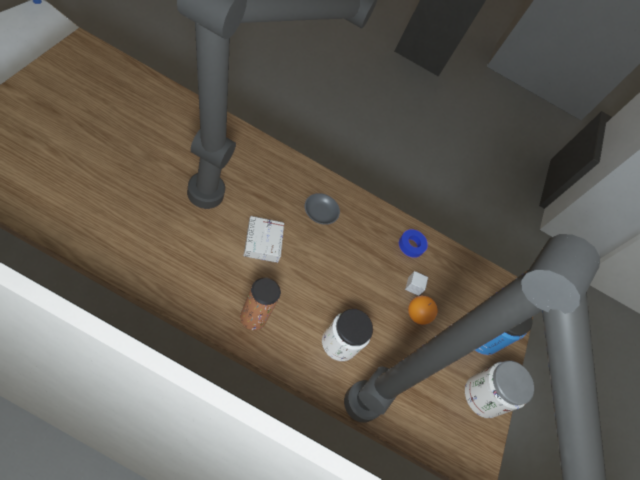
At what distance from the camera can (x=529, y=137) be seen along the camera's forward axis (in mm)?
2883

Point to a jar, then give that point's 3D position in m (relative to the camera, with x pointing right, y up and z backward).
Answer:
(347,334), at (0.050, -0.173, -0.943)

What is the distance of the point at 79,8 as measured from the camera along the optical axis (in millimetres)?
2410

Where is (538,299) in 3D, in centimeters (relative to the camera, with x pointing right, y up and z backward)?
(21.7, -5.9, -51.2)

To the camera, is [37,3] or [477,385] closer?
[477,385]

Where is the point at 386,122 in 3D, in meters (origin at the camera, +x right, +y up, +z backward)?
(0.337, 0.596, -2.615)

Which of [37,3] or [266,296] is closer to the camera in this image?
[266,296]

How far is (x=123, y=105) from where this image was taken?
1177 millimetres

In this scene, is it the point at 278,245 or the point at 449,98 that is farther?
the point at 449,98

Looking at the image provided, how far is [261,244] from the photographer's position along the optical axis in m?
1.066

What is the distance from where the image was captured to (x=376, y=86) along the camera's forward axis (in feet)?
8.959

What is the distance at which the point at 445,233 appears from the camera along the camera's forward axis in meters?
2.361

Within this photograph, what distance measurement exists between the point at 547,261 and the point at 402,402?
0.600 m

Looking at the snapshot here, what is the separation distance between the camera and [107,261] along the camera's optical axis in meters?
0.985

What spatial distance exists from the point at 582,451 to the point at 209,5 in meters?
0.648

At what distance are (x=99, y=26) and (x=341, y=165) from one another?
1.293 meters

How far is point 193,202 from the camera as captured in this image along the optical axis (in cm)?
109.0

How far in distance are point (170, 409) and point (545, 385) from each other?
6.059ft

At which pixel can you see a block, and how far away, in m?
[416,283], 1.121 m
